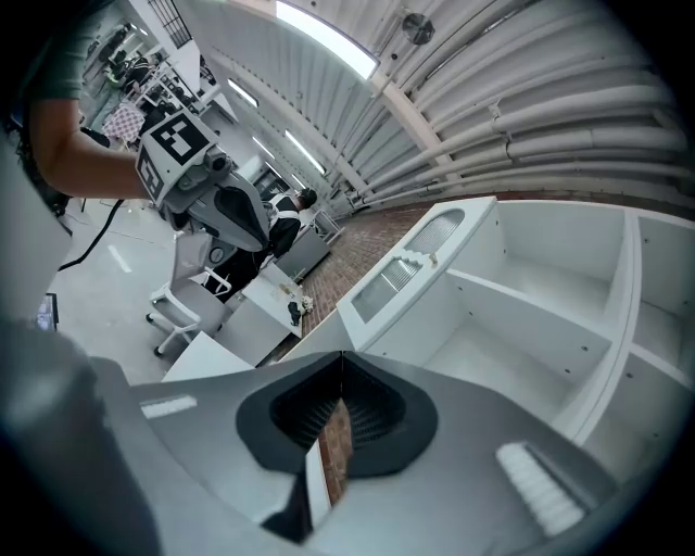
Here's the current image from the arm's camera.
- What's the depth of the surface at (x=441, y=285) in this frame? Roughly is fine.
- I'd estimate 16 inches.
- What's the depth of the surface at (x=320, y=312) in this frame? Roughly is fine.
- I'd estimate 58 inches.
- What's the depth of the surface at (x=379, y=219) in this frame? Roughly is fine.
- I'd estimate 87 inches.
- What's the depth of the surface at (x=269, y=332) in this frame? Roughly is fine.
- I'd estimate 49 inches.
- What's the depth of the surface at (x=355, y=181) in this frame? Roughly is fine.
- I'd estimate 116 inches.
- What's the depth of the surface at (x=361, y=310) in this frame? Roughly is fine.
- I'd estimate 21 inches.
